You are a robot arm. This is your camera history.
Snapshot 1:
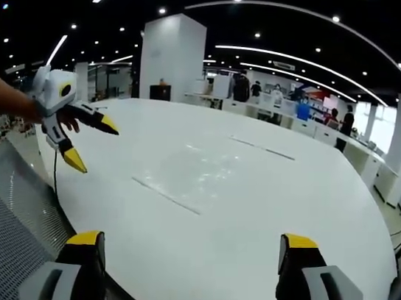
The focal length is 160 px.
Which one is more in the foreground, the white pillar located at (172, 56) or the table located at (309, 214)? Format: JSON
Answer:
{"result": "table"}
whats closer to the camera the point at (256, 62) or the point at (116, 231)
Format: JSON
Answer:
{"result": "point at (116, 231)"}
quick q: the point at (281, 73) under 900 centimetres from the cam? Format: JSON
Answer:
{"result": true}
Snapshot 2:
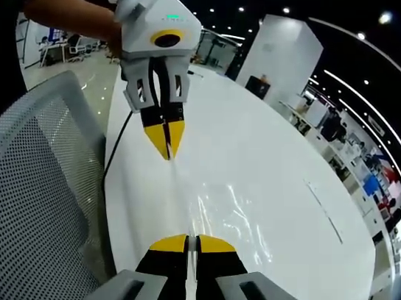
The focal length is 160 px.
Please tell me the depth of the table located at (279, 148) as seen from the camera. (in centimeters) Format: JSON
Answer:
{"result_cm": 59}
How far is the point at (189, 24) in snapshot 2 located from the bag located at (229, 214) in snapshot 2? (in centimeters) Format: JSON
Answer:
{"result_cm": 28}
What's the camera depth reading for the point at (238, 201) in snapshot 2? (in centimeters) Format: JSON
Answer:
{"result_cm": 29}
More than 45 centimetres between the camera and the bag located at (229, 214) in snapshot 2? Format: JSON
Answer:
{"result": false}
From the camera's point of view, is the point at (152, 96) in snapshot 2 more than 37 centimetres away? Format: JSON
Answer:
{"result": false}
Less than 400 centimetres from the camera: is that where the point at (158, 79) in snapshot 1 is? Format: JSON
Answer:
{"result": true}
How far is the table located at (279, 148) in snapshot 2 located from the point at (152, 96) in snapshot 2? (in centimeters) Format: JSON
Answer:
{"result_cm": 57}
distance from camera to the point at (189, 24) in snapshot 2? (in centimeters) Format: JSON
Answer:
{"result_cm": 11}
